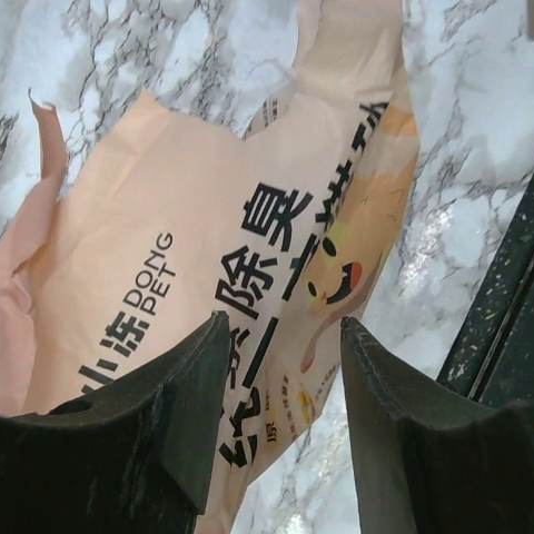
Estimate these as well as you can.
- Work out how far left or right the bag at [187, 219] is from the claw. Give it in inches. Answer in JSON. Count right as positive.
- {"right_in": -1.5}
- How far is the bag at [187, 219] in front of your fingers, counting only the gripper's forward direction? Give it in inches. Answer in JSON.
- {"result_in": 1.7}
